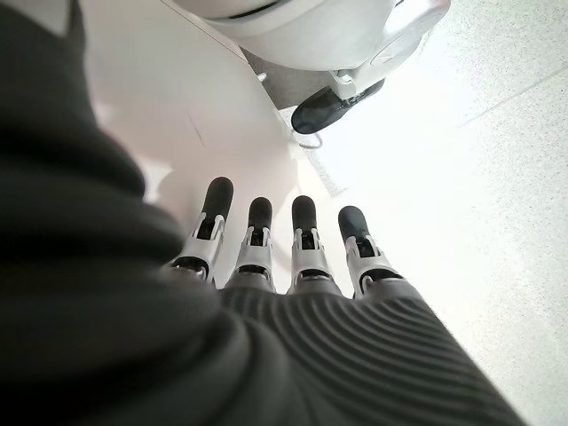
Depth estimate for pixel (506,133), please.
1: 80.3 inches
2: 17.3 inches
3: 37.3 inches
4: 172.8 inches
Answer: 2
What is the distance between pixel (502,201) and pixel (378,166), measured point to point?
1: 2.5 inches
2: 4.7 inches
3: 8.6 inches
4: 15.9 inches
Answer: 3
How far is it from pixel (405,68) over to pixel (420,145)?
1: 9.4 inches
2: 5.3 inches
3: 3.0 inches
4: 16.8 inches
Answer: 2
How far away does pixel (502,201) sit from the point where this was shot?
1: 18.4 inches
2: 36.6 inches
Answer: 1
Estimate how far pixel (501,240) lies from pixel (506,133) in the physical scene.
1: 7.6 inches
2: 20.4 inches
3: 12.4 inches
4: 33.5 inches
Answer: 1
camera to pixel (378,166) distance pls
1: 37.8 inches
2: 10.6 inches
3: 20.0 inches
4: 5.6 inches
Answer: 3
